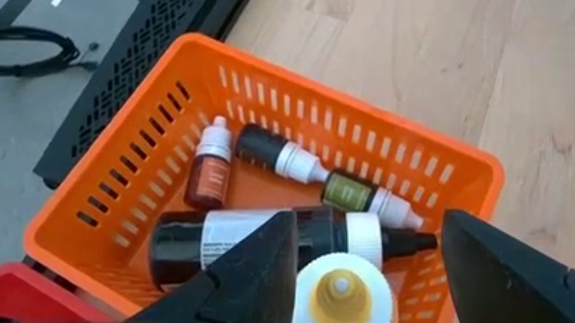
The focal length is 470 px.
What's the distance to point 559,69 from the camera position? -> around 25.1cm
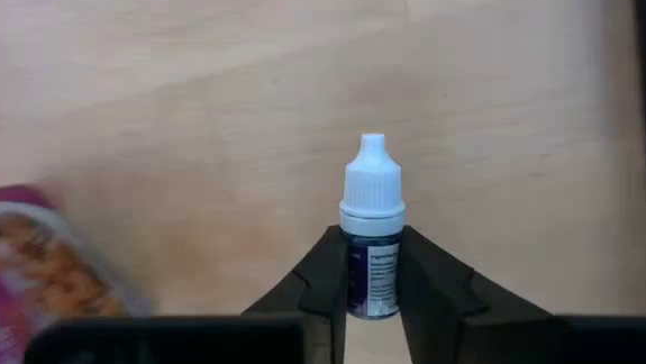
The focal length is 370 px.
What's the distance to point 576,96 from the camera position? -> around 11.0cm
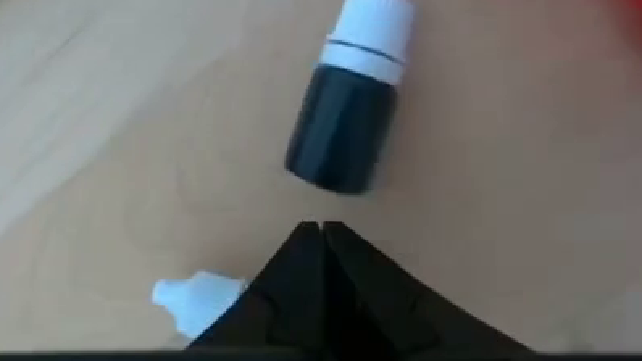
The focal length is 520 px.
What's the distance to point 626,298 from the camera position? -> around 11.7cm
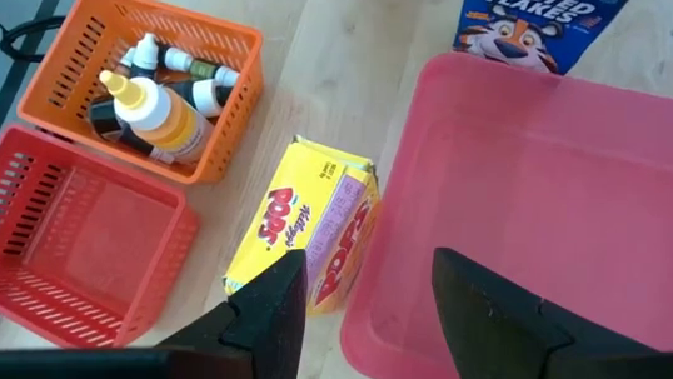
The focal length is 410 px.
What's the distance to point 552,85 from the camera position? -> around 23.2cm
